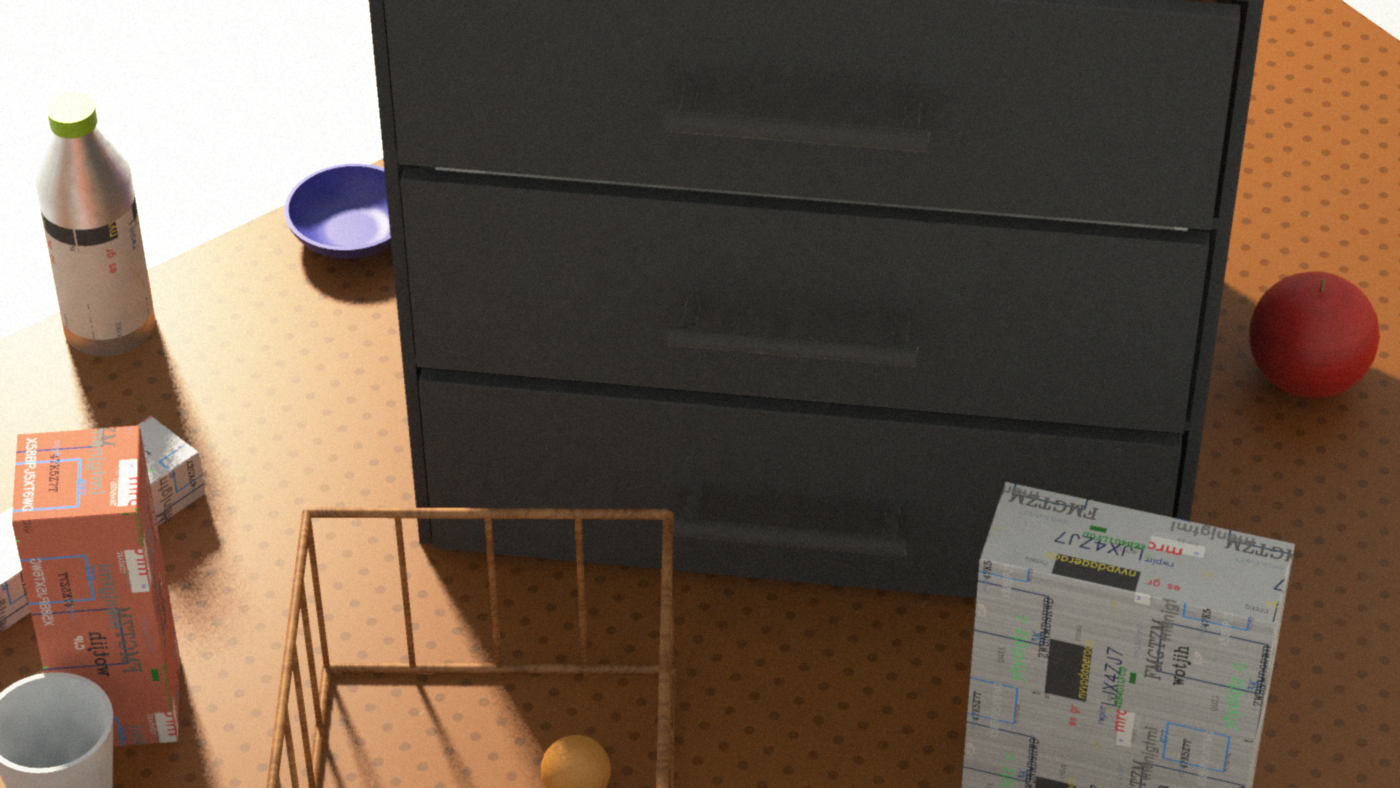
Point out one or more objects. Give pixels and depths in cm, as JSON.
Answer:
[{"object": "ball", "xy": [575, 764], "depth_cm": 190.5}, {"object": "box", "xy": [99, 573], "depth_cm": 185.9}]

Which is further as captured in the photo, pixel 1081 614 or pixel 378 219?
pixel 378 219

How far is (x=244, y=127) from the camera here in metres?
3.693

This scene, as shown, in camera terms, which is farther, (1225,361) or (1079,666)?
(1225,361)

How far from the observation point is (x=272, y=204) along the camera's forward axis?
3.604 m

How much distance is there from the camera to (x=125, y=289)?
216.3cm

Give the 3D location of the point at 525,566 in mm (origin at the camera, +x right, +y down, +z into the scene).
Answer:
(-107, 105, 2062)

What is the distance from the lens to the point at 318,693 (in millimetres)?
1946

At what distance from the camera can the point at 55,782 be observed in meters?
1.856

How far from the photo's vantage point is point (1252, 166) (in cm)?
232.1

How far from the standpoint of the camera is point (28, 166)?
3.649 metres

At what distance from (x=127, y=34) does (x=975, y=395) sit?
6.894 feet

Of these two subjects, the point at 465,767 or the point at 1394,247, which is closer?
the point at 465,767

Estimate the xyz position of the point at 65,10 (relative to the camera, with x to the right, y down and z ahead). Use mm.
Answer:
(-721, -436, 3840)

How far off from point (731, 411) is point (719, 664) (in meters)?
0.163

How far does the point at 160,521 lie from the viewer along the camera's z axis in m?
2.087

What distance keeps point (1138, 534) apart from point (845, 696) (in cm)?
26.3

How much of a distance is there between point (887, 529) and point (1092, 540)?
0.200 metres
